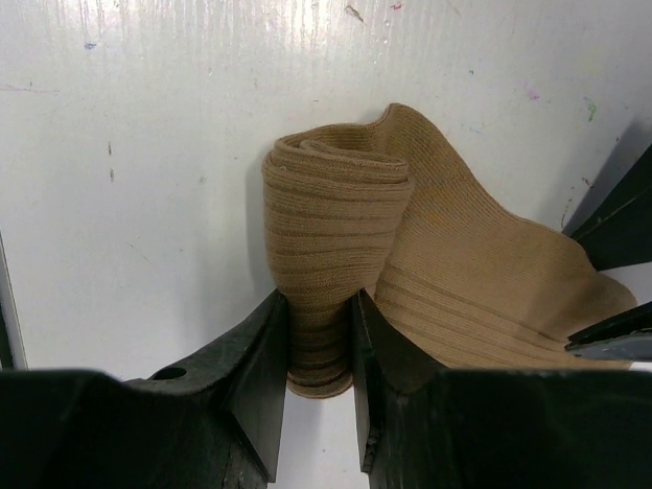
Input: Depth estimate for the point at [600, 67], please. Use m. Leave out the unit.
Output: 0.159
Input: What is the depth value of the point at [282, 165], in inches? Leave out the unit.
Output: 4.7
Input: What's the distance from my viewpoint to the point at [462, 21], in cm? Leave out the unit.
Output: 13.9
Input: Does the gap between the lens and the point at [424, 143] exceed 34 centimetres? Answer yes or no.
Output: No.
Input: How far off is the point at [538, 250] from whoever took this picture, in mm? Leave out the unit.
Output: 164
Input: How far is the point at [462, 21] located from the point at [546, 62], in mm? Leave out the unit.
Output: 40
